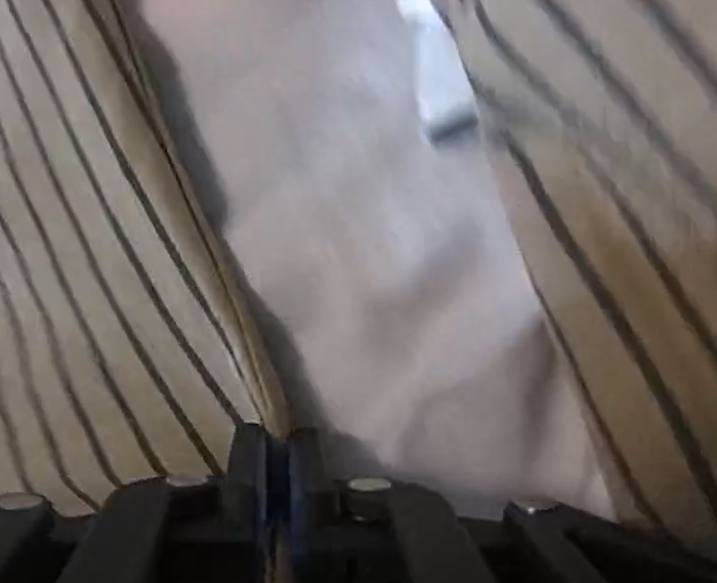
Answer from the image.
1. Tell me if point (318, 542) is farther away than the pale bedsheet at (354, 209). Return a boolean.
False
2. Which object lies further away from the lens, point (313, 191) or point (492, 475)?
Point (313, 191)
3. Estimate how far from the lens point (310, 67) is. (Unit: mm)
189 millimeters
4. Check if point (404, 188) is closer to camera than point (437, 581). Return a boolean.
False
